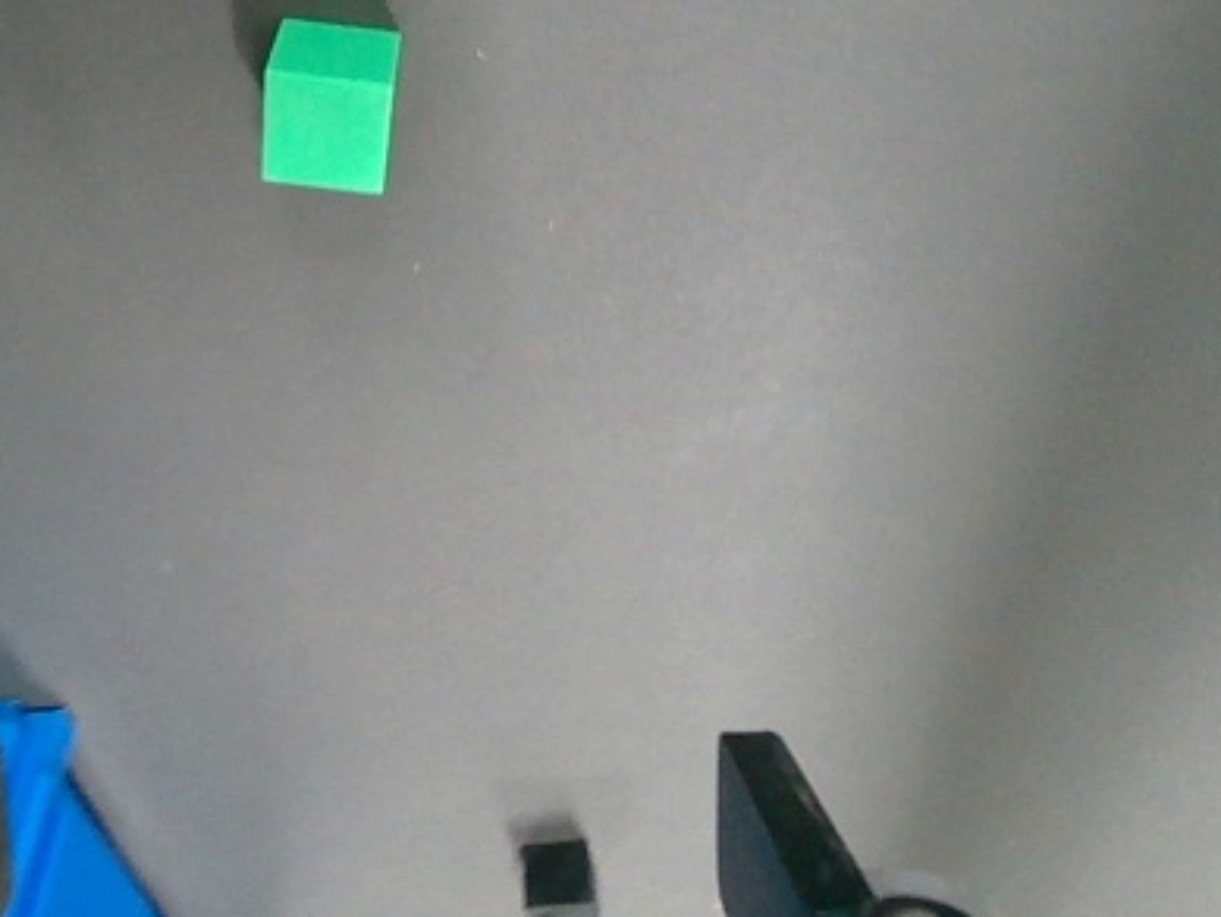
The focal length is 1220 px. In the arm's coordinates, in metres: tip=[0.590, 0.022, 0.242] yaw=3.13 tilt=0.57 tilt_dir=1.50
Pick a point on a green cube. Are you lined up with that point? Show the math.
Green cube: pixel (324, 108)
Where the gripper would land: (429, 56)
Gap right in the picture ≈ -0.028 m
Gap up in the picture ≈ 0.000 m
Picture right, in the arm's axes = (cos(yaw), sin(yaw)) = (cos(3.13), sin(3.13)) = (-1.000, 0.012)
Picture up, in the arm's axes = (-sin(yaw), cos(yaw)) = (-0.012, -1.000)
Move = gap right * picture right + gap up * picture up = -0.028 * (-1.000, 0.012) + 0.000 * (-0.012, -1.000) = (0.028, 0.000) m
New position = tip + move = (0.590, 0.022) + (0.028, 0.000) = (0.618, 0.022) m
Distance to move = sqrt(0.028^2 + 0.000^2) = 0.028 m
Lined up (within 0.02 m)? 0.028 >= 0.02, so no
